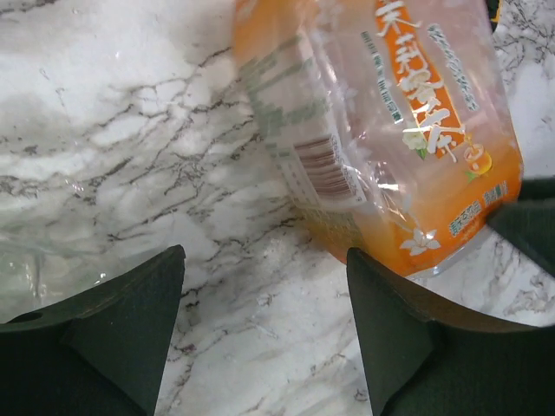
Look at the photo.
**Question:** what is distance between the surface at (500, 111) and the surface at (281, 341)
Options: 7.7 centimeters | 15.9 centimeters
**Answer:** 15.9 centimeters

**Question:** What's the depth to the surface at (281, 341)?
Options: 19.2 centimeters | 41.0 centimeters
**Answer:** 19.2 centimeters

**Question:** Find the real distance, not the image one, between the surface at (17, 306) and the surface at (107, 212).
Options: 3.6 centimeters | 2.5 centimeters | 5.1 centimeters
**Answer:** 5.1 centimeters

